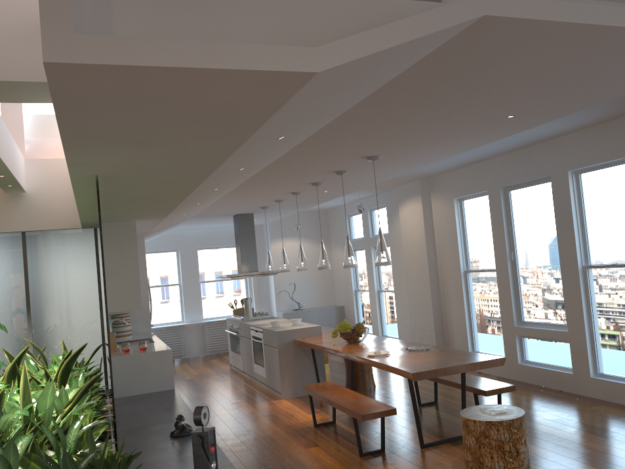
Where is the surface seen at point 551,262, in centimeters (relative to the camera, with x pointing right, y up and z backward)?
(265, -31, -642)

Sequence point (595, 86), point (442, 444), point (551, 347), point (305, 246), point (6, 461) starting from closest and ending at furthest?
1. point (6, 461)
2. point (595, 86)
3. point (442, 444)
4. point (551, 347)
5. point (305, 246)

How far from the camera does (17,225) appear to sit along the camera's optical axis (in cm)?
655

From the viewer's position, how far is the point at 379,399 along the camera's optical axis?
21.8ft

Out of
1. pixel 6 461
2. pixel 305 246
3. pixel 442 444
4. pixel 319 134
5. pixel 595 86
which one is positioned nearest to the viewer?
pixel 6 461

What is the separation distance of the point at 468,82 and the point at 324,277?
9018 millimetres

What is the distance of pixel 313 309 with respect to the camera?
1148 cm

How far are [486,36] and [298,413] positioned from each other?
4817mm

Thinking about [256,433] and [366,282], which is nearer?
[256,433]

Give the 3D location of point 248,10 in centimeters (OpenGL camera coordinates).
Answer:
(-23, 81, -211)

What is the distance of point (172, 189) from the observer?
175 inches

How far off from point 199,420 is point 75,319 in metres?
4.41

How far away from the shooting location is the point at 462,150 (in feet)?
17.5

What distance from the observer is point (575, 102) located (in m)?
3.90

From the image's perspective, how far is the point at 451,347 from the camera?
823cm

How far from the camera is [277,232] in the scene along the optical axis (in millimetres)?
11767

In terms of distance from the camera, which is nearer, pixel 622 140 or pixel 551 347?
pixel 622 140

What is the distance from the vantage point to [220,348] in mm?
11612

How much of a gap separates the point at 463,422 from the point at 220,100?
3091 millimetres

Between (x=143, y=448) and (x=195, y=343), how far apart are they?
24.3ft

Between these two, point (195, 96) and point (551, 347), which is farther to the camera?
point (551, 347)

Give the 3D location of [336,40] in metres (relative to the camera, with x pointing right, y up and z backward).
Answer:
(0.09, 0.74, -2.22)

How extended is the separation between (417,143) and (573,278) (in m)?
2.53
